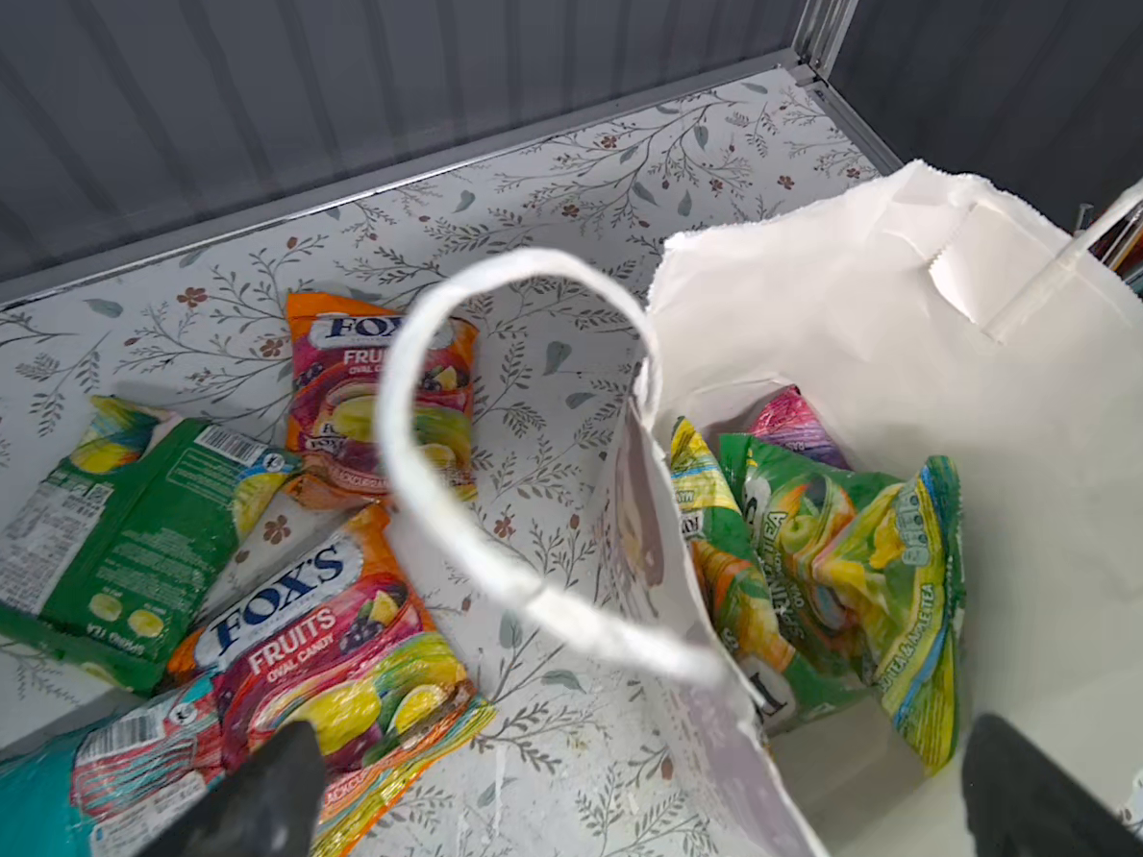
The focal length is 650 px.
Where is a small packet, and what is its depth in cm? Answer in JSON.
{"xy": [329, 652], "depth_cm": 35.7}
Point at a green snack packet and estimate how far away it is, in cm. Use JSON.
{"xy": [797, 664], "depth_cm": 29.4}
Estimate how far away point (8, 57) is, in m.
0.396
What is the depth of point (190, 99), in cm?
47.0
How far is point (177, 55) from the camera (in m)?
0.444
